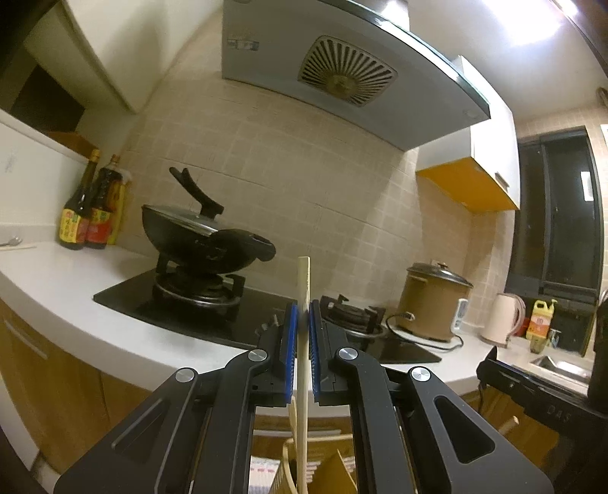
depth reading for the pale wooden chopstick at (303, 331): 11.3 cm
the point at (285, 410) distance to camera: 24.5 cm
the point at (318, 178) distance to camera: 85.2 cm
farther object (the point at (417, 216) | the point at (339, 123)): the point at (417, 216)
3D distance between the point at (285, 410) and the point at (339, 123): 97.2 cm
